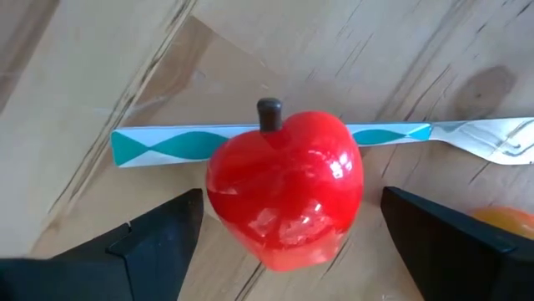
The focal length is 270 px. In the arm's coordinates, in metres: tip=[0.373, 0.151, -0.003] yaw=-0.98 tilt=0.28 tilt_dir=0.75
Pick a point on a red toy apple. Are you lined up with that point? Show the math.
Red toy apple: at (283, 188)
Where the gripper would land: (298, 196)
Error right in the image ≈ -0.006 m
Error up in the image ≈ 0.009 m
Image right, in the arm's axes = (cos(yaw), sin(yaw)) = (cos(-0.98), sin(-0.98)) = (0.557, -0.830)
Image up, in the arm's axes = (-sin(yaw), cos(yaw)) = (0.830, 0.557)
Move = error right × image right + error up × image up = -0.006 × (0.557, -0.830) + 0.009 × (0.830, 0.557) = (0.004, 0.010) m
Target = tip + move = (0.373, 0.151) + (0.004, 0.010) = (0.377, 0.161) m
Distance to move = √(0.004² + 0.010²) = 0.011 m
Lined up (within 0.02 m)? 0.011 < 0.02, so yes
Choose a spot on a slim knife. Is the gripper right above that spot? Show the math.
Slim knife: at (166, 146)
Where the gripper would land: (298, 196)
Error right in the image ≈ -0.049 m
Error up in the image ≈ 0.020 m
Image right, in the arm's axes = (cos(yaw), sin(yaw)) = (cos(-0.98), sin(-0.98)) = (0.557, -0.830)
Image up, in the arm's axes = (-sin(yaw), cos(yaw)) = (0.830, 0.557)
Move = error right × image right + error up × image up = -0.049 × (0.557, -0.830) + 0.020 × (0.830, 0.557) = (-0.011, 0.052) m
Target = tip + move = (0.373, 0.151) + (-0.011, 0.052) = (0.362, 0.203) m
Distance to move = √((-0.011)² + 0.052²) = 0.053 m
Lined up (within 0.02 m)? 0.053 ≥ 0.02, so no
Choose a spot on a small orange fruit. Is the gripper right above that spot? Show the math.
Small orange fruit: at (501, 219)
Where the gripper would land: (298, 196)
Error right in the image ≈ 0.071 m
Error up in the image ≈ -0.004 m
Image right, in the arm's axes = (cos(yaw), sin(yaw)) = (cos(-0.98), sin(-0.98)) = (0.557, -0.830)
Image up, in the arm's axes = (-sin(yaw), cos(yaw)) = (0.830, 0.557)
Move = error right × image right + error up × image up = 0.071 × (0.557, -0.830) + (-0.004) × (0.830, 0.557) = (0.036, -0.061) m
Target = tip + move = (0.373, 0.151) + (0.036, -0.061) = (0.409, 0.090) m
Distance to move = √(0.036² + (-0.061)²) = 0.071 m
Lined up (within 0.02 m)? 0.071 ≥ 0.02, so no
